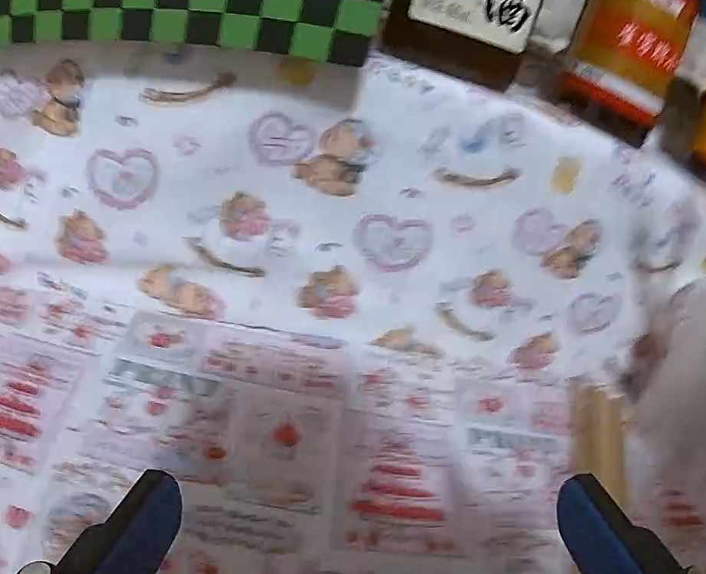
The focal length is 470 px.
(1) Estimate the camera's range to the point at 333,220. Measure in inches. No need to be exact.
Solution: Around 9 in.
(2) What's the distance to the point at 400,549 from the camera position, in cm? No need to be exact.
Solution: 16 cm from the camera.
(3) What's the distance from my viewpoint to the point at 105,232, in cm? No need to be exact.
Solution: I'd say 21 cm.
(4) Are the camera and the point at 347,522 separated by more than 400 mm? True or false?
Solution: False.
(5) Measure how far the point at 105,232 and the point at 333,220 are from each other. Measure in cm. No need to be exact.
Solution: The distance is about 11 cm.
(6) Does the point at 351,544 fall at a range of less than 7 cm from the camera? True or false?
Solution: False.
